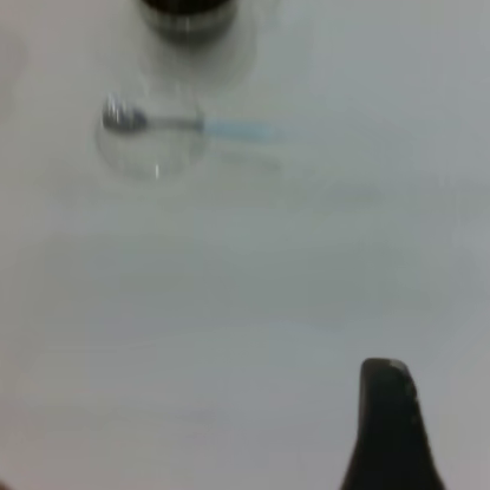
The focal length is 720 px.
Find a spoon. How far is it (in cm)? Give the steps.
Pixel: (123, 117)
Opposite edges: (103, 112), (264, 142)
Span in pixels = sqrt((264 - 103)**2 + (142 - 112)**2) = 164 px
Physical span ~ 13.1 cm
Depth = focal length * physical span / span in pixels = 720 * 13.1 / 164 = 57.5 cm
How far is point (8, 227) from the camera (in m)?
0.527
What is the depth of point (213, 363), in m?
0.479
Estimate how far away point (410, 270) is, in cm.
51.2
